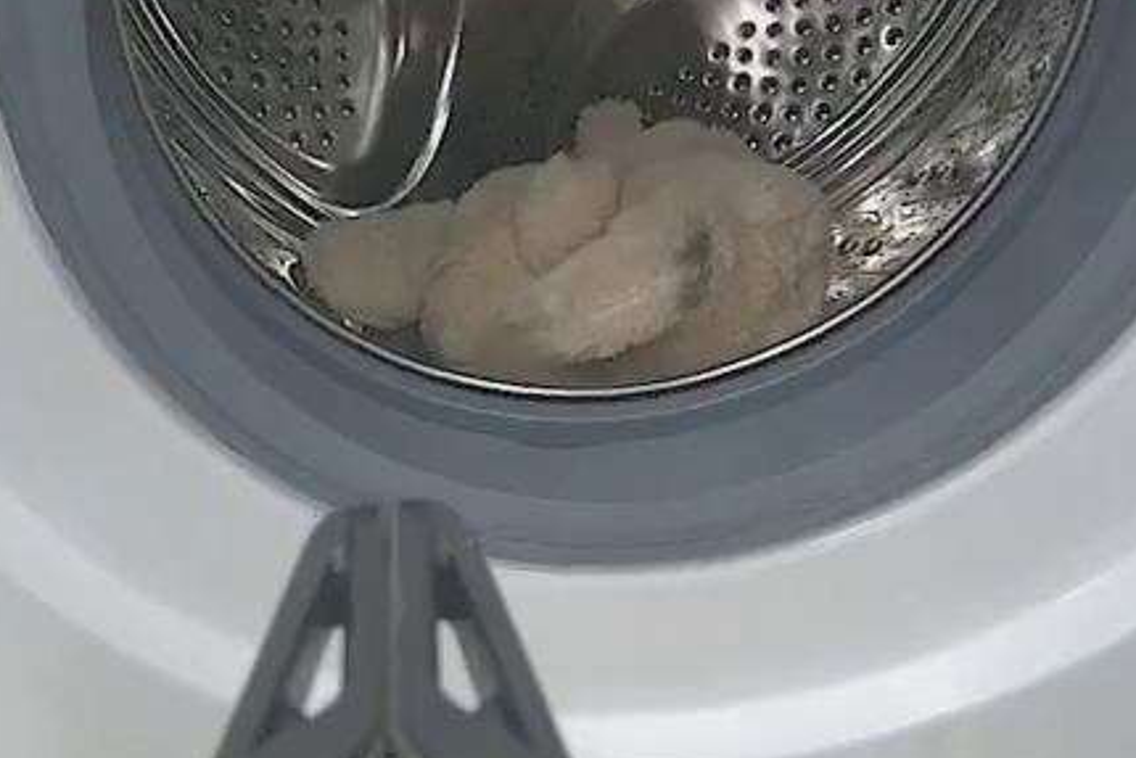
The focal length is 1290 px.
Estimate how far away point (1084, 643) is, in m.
0.416
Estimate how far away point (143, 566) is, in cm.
43.9
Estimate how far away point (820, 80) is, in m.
0.695
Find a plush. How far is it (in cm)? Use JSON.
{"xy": [624, 262], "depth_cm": 50.7}
